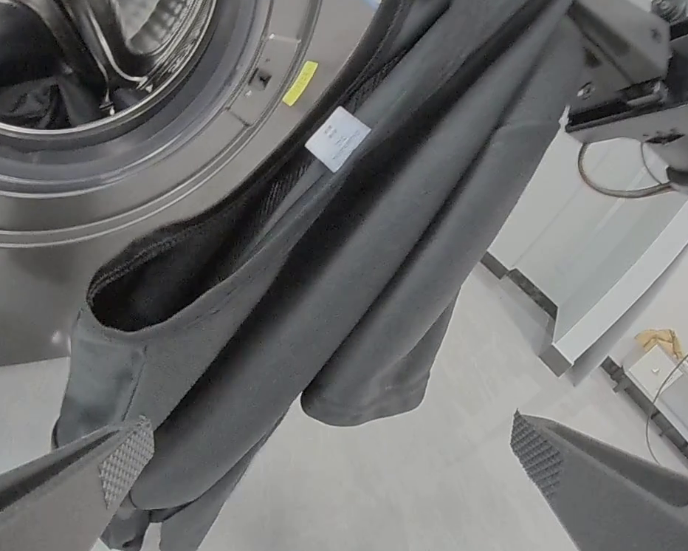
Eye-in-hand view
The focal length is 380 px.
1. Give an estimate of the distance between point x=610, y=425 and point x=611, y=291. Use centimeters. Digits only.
73.6
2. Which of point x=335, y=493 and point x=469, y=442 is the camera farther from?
point x=469, y=442
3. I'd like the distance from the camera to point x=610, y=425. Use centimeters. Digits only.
166.8
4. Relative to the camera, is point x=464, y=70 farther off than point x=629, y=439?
No.
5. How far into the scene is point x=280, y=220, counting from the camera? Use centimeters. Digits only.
14.7
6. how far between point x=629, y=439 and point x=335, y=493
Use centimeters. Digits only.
200.1
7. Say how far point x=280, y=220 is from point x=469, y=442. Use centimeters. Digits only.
96.0
